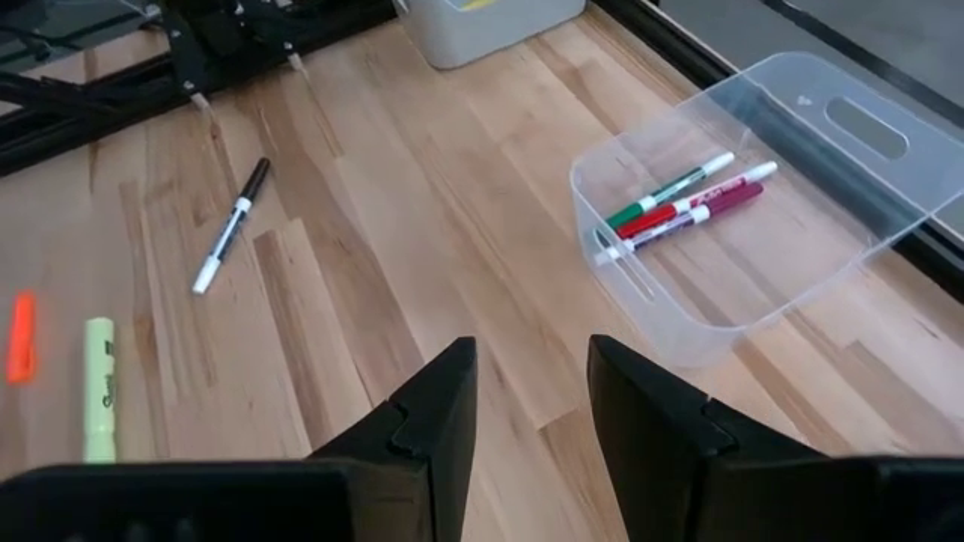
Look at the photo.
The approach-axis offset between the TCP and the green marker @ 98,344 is 217 millimetres.
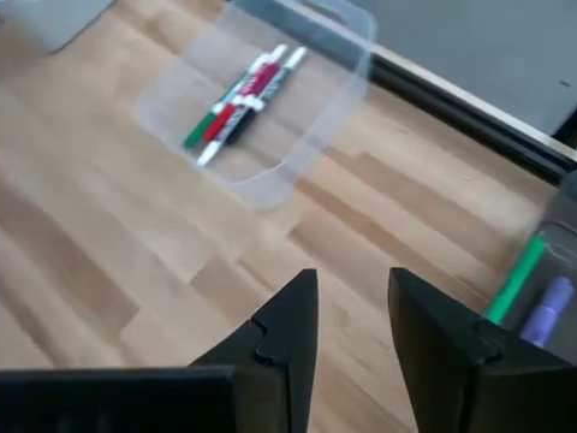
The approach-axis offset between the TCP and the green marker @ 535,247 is 192 millimetres.
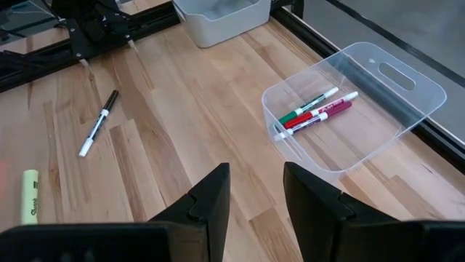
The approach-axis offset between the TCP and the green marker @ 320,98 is 278 millimetres.
